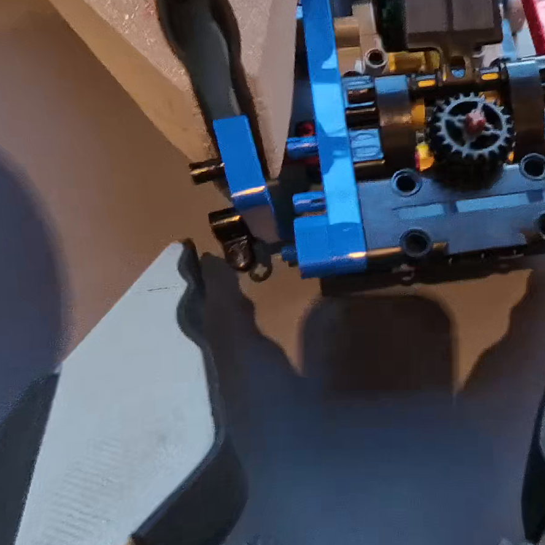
What distance is the surface at [232, 373] from the camera at, in centimeters? A rough figure will do. Don't use digits.
sixteen centimetres

The black gear located at [471, 131] — depth, in centimeters? A rough figure will do. Don't use digits.
eleven centimetres

Let me know how far beyond the surface at [396, 149] the surface at [201, 220] sits along the viewing direction. Answer in centimeters. A rough figure will do. Don't use digits.
six centimetres

